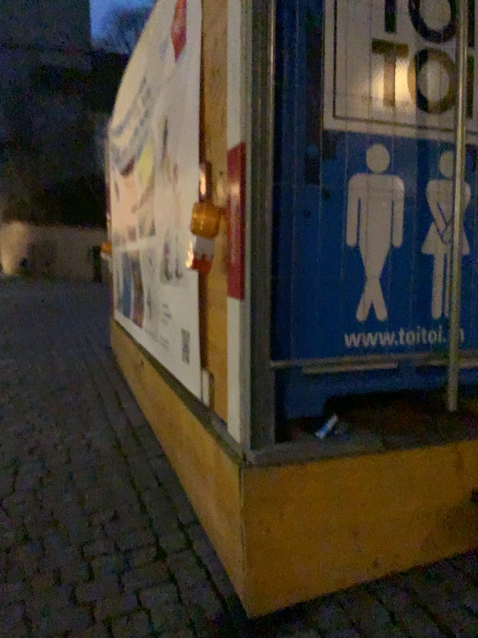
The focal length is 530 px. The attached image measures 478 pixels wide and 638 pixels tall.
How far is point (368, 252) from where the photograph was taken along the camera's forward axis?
1.95 metres

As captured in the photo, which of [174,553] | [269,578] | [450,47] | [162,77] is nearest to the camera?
[269,578]

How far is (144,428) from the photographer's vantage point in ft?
11.5

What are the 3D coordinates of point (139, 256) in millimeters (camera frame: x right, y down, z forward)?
(-719, -403, 3875)

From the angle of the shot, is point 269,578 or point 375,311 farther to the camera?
point 375,311

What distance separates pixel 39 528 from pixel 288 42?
2.21 m

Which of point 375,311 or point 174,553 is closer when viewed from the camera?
point 375,311

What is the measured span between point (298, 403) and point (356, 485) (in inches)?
13.6

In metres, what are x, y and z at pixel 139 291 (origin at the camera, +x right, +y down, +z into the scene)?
(-0.73, -0.15, 3.91)

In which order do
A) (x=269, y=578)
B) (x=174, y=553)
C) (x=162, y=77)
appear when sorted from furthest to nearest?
(x=162, y=77)
(x=174, y=553)
(x=269, y=578)

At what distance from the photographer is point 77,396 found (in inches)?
175

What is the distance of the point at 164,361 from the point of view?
301cm

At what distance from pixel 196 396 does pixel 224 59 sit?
4.42ft

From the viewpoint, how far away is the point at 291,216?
183 centimetres

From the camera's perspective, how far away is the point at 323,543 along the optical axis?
183 cm

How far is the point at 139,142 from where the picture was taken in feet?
12.4

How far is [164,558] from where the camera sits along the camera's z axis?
82.2 inches

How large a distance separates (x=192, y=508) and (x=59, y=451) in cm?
115

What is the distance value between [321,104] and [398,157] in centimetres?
36

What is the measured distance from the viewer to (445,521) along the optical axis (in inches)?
78.4

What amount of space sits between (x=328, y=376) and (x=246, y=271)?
1.75 feet

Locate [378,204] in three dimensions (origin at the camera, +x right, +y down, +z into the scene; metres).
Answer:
(0.51, -0.39, 1.95)

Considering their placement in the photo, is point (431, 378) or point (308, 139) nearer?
point (308, 139)
